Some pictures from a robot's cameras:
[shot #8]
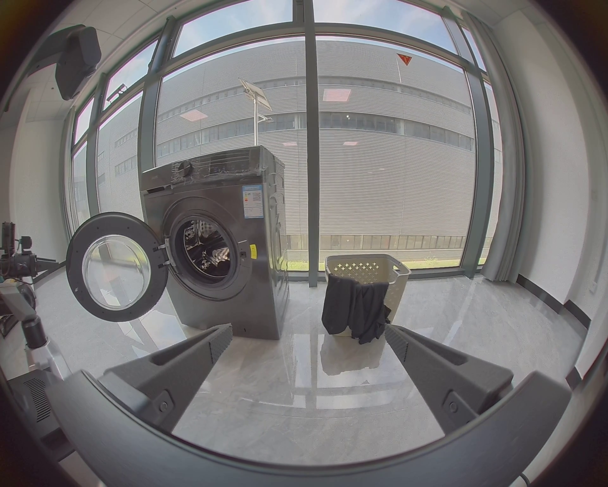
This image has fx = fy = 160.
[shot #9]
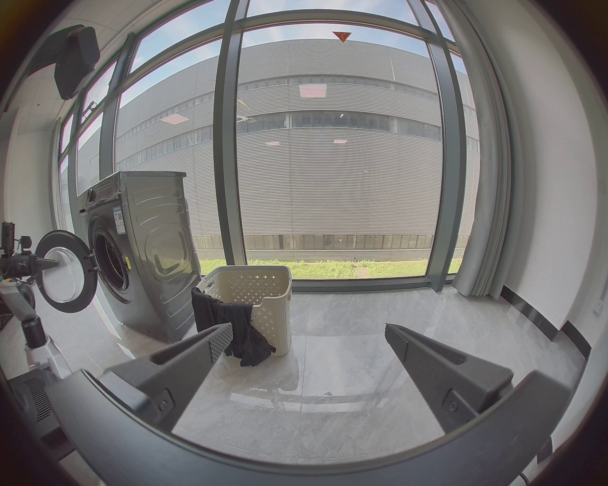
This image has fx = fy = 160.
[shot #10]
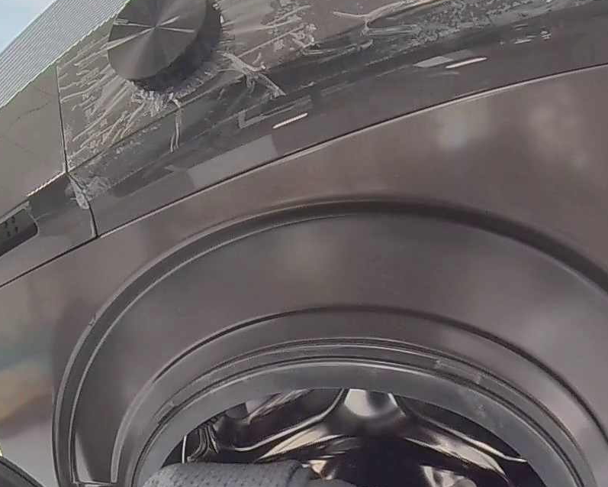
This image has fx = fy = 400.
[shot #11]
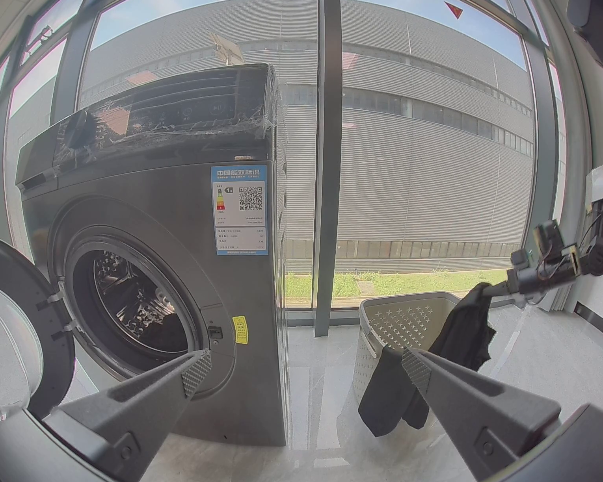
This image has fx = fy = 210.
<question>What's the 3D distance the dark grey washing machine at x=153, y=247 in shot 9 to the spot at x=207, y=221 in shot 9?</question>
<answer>54.5cm</answer>
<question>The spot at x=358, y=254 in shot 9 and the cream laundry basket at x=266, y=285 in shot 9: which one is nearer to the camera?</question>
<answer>the cream laundry basket at x=266, y=285 in shot 9</answer>
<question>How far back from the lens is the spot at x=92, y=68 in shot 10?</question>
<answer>20.3cm</answer>
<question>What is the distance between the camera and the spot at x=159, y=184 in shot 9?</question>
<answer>58.1cm</answer>
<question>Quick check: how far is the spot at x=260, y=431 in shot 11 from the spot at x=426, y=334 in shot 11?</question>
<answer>65.9cm</answer>
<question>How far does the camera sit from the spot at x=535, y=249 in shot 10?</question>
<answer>16.9cm</answer>
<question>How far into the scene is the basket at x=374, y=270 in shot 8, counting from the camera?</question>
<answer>89.5cm</answer>
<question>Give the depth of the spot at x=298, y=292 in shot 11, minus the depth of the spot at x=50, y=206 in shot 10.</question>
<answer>79.9cm</answer>
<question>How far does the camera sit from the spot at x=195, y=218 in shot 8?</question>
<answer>55.7cm</answer>
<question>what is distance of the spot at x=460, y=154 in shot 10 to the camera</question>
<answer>17.1cm</answer>
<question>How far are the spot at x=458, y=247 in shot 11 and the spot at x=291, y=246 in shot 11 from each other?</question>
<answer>95.1cm</answer>
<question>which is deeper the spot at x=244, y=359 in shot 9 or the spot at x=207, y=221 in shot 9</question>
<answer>the spot at x=207, y=221 in shot 9</answer>
